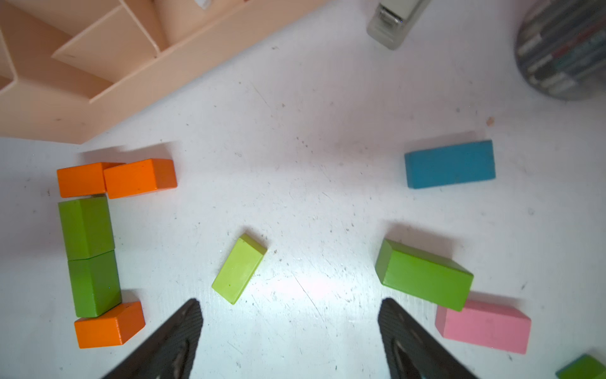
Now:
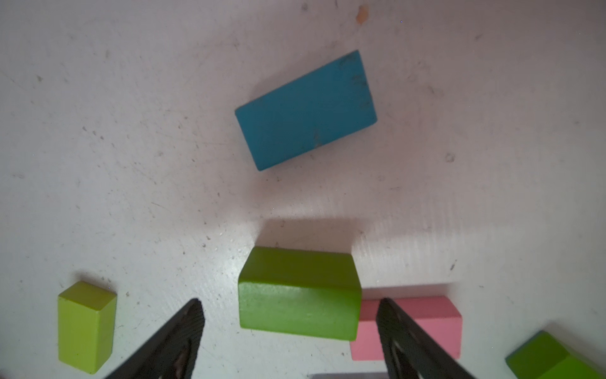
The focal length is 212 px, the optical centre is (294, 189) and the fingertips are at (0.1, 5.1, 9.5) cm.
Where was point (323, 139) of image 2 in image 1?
[460, 180]
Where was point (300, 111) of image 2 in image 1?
[450, 162]
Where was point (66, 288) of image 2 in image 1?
[231, 236]
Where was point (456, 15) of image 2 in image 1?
[545, 133]
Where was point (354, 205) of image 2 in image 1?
[461, 227]
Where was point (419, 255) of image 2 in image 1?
[500, 273]
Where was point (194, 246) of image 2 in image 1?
[340, 228]
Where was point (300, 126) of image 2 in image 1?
[447, 170]
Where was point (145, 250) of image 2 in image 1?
[303, 223]
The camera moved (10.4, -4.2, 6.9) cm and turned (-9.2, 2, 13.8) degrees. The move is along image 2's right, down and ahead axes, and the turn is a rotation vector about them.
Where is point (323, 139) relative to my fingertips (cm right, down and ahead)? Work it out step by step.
Same point in image 1: (460, 180)
Lens distortion: small
With the camera's turn undone = (460, 180) rotated by (9.2, -2, -13.8) degrees = (443, 107)
Parallax in x = 443 − 323 = 120 px
Pixels from centre = 443 − 294 = 149 px
Depth = (focal length × move right − pixels from centre × move ahead) / parallax = (212 × 10.4 − 149 × 6.9) / 120 = (2204.8 − 1028.1) / 120 = 1176.7 / 120 = 9.8 cm
Right of the camera ≈ 1.3 cm
Down from the camera ≈ -2.1 cm
Offset = (right, down, depth) − fingertips = (1.3, -2.1, 9.8) − (0.1, 5.1, 9.5) = (1.2, -7.2, 0.3) cm
Is that point where the fingertips would close? no
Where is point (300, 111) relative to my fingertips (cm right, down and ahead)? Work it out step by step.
Same point in image 1: (450, 162)
Lens distortion: small
With the camera's turn undone = (450, 162) rotated by (9.2, -2, -13.8) degrees = (431, 91)
Parallax in x = 431 − 300 = 131 px
Pixels from centre = 431 − 294 = 137 px
Depth = (focal length × move right − pixels from centre × move ahead) / parallax = (212 × 10.4 − 137 × 6.9) / 131 = (2204.8 − 945.3) / 131 = 1259.5 / 131 = 9.6 cm
Right of the camera ≈ 0.3 cm
Down from the camera ≈ -3.3 cm
Offset = (right, down, depth) − fingertips = (0.3, -3.3, 9.6) − (0.1, 5.1, 9.5) = (0.2, -8.4, 0.1) cm
Is that point where the fingertips would close? no
